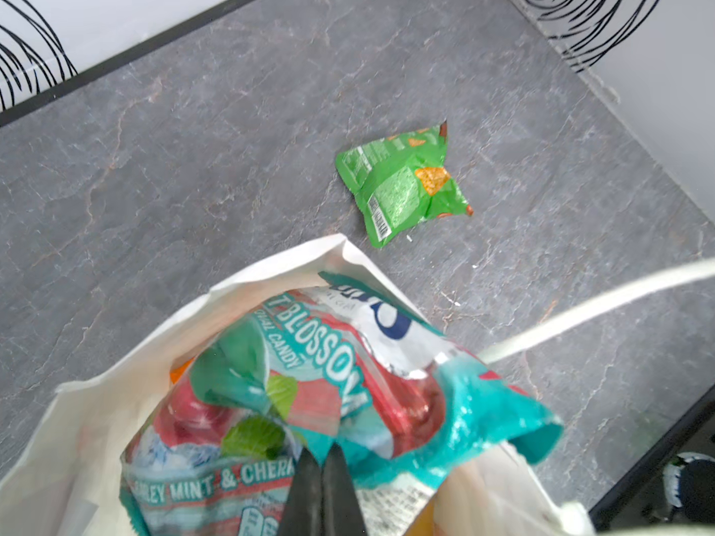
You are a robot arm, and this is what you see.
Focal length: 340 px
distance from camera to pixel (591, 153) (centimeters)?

47.7cm.

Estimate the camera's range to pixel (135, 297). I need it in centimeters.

34.9cm.

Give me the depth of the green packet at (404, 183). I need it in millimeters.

360mm.

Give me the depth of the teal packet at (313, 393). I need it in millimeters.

94mm.

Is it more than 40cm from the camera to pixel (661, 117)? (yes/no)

Yes.

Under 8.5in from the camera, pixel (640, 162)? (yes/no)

No.

